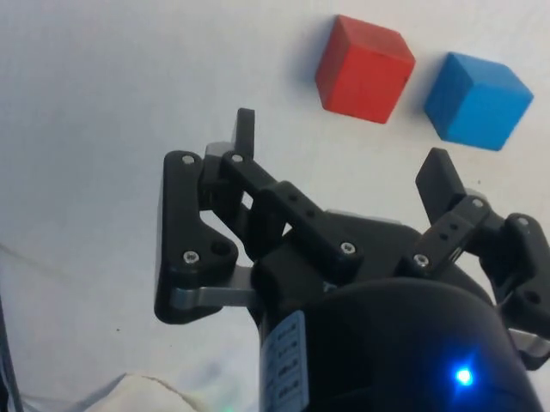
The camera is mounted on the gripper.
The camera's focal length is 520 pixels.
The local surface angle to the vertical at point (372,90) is 87°.
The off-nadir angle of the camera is 41°.
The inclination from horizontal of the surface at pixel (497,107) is 1°.
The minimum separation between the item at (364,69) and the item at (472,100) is 4.5 cm.
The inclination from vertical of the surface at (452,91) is 1°.
